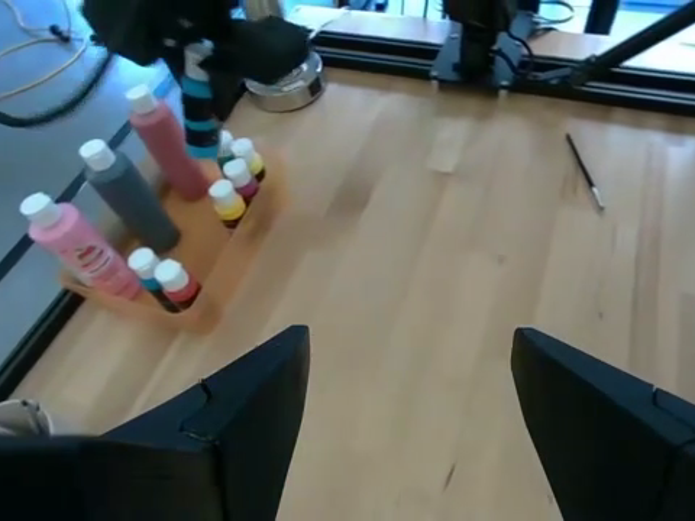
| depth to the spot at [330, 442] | 45.6 centimeters. |
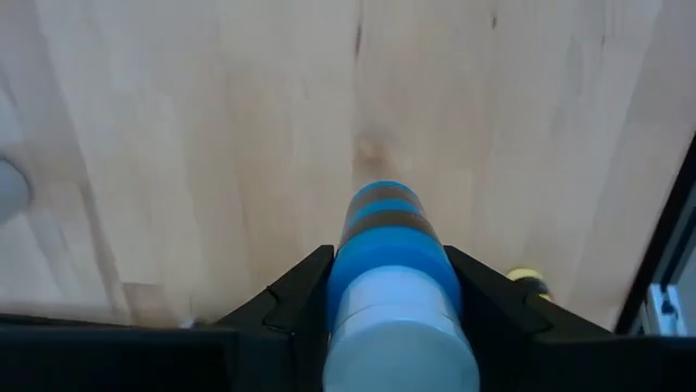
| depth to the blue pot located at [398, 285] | 7.2 centimeters. |
